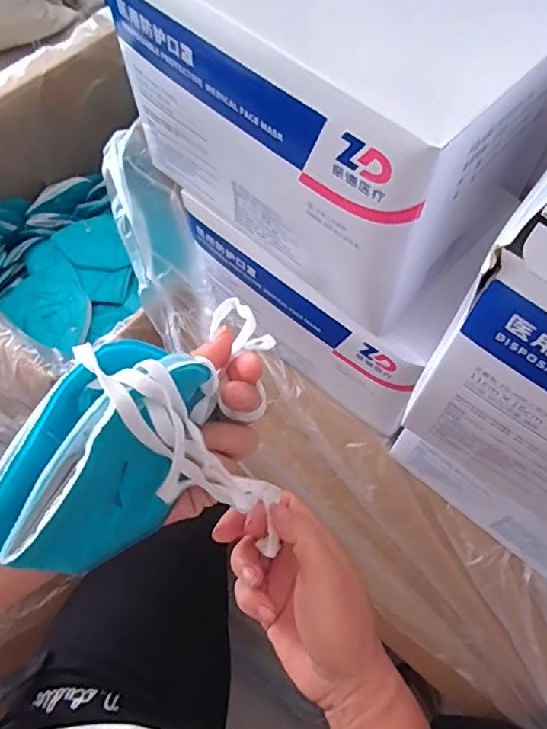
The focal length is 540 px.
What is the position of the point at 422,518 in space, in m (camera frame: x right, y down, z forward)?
(0.146, 0.151, 0.528)

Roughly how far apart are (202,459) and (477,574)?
14.51 inches

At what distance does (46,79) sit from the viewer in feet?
2.64

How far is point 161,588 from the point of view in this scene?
0.49m

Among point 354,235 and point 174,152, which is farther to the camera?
point 174,152

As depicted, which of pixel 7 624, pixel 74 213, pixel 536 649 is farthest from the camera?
pixel 74 213

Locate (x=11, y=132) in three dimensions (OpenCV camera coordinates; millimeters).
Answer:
(-381, -337, 804)

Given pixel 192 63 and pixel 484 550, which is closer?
pixel 192 63

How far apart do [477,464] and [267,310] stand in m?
0.28

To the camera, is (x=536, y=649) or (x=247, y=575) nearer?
(x=247, y=575)

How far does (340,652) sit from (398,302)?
227 mm

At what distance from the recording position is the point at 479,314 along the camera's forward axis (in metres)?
0.24

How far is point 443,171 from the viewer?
272 mm

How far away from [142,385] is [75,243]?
731 millimetres

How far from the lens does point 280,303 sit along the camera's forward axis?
1.575 feet

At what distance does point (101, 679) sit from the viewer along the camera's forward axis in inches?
18.10

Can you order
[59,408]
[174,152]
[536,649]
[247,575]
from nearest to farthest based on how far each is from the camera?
[59,408], [247,575], [174,152], [536,649]

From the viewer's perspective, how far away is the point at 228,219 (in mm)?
446

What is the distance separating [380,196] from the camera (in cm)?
29.5

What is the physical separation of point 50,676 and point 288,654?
0.828ft

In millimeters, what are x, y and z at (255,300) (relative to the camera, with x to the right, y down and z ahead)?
(-18, -64, 550)

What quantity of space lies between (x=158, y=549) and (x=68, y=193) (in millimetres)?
641

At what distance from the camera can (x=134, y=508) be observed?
26.3 cm
